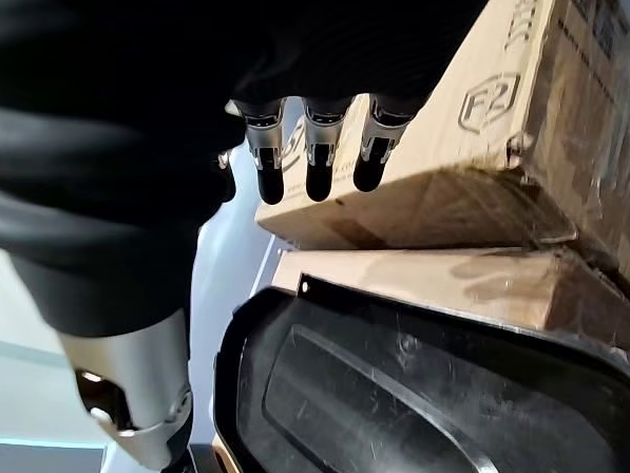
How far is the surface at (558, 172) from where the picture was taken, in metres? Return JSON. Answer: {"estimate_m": 0.23}
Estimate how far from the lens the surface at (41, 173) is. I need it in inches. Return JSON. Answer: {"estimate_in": 2}
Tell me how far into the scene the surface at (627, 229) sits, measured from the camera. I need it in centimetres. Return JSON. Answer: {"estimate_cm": 26}
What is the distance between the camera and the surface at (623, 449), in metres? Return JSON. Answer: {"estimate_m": 0.14}
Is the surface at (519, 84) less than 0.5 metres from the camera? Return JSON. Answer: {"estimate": true}
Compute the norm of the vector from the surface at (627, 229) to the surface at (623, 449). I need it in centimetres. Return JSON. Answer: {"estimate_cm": 19}
